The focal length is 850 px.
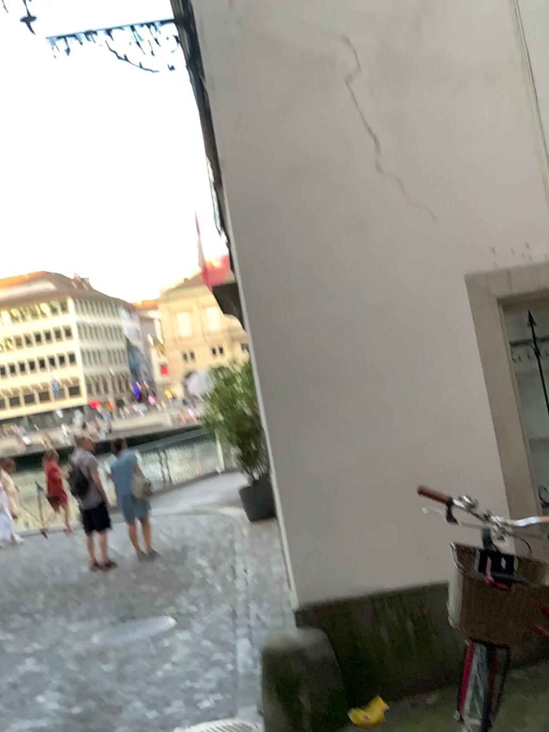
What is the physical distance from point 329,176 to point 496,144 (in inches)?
36.8

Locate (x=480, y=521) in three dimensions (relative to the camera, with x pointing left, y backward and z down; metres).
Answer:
(-0.75, -3.11, 0.57)

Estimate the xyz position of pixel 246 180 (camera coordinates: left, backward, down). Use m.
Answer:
(0.16, -4.64, -1.03)

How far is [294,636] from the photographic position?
4576 mm

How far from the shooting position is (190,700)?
4.98 metres

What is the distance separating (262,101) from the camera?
4653mm

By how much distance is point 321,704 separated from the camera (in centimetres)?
433

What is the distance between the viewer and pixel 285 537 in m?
4.66

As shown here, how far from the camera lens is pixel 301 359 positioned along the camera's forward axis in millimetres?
4611

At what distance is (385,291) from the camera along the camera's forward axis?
4.58m

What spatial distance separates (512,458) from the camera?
15.0 feet

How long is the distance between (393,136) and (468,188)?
0.50m

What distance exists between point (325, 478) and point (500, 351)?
1.18 metres

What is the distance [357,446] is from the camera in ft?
15.1

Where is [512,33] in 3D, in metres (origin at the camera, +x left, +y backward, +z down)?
(-1.32, -4.57, -1.85)

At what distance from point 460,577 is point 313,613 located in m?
1.81

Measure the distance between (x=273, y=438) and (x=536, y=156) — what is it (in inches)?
82.7
